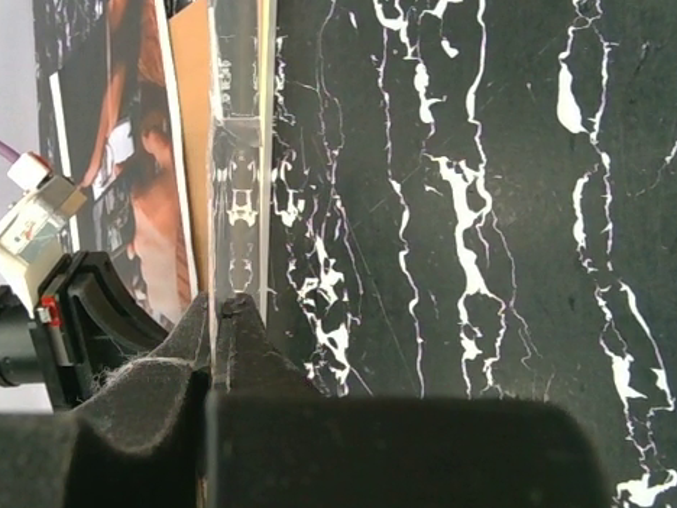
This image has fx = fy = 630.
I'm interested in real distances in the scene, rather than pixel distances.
How distant is the spot at pixel x=292, y=252 from the spot at pixel x=313, y=219?
=> 0.028 m
Could you work out the distance between the spot at pixel x=625, y=120 and the spot at pixel x=141, y=216?
=> 0.418 m
Quick one: depth of the spot at pixel x=313, y=219?
=> 0.364 m
How far is the spot at pixel x=292, y=252 from where the picture was taken?
=> 0.380 m
